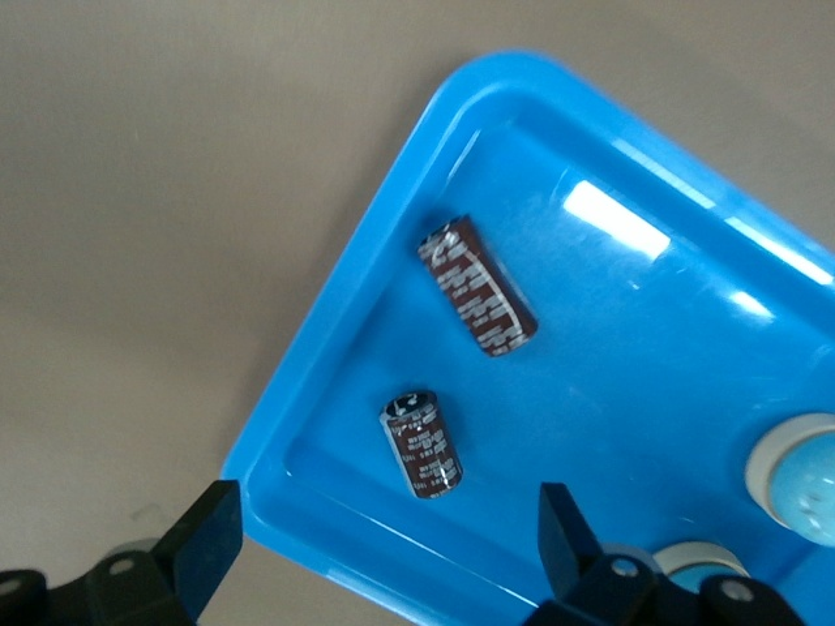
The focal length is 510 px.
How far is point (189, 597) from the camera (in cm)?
11.5
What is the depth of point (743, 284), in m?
0.238
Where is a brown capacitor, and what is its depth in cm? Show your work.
Location: (471, 279)
Edges: (439, 230), (515, 347)
Size in the image = sqrt((515 - 439)^2 + (347 - 230)^2) = 140 px
Actual size ≈ 6.1 cm
Distance = focal length * actual size / size in the image = 510 * 6.1 / 140 = 22.2 cm
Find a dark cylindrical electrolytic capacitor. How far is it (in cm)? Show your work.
Location: (412, 420)
Edges: (403, 394), (439, 495)
Size in the image = sqrt((439 - 403)^2 + (495 - 394)^2) = 107 px
Actual size ≈ 5.2 cm
Distance = focal length * actual size / size in the image = 510 * 5.2 / 107 = 24.8 cm
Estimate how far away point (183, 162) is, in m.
0.236
